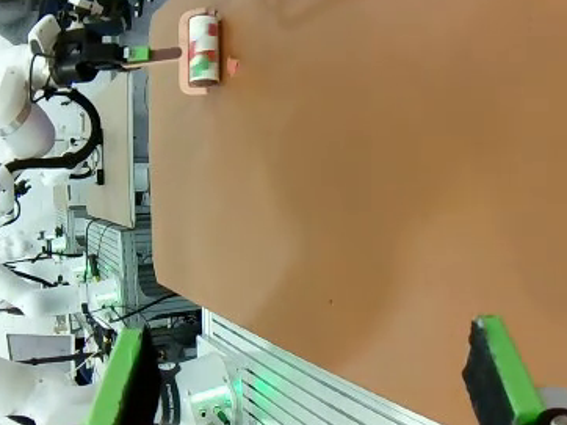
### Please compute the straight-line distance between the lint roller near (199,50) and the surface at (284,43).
19.6 cm

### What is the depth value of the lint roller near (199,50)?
88.4 cm

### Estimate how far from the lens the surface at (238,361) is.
111.4 cm

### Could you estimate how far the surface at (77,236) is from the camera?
267.1 cm

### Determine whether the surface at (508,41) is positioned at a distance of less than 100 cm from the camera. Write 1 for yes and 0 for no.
1

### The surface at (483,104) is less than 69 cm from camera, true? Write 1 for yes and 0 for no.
1

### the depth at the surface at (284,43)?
74.8 cm

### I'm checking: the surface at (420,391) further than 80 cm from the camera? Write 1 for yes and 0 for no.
0

